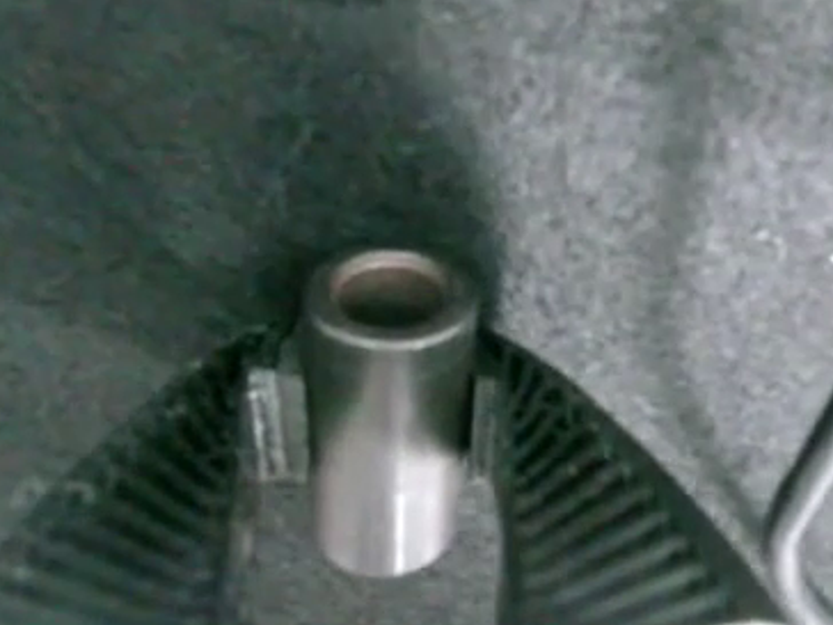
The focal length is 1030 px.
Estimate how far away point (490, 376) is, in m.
0.123
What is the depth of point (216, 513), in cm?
9.7
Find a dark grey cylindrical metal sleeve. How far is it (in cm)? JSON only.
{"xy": [367, 294], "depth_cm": 12.7}
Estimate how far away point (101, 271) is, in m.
0.146
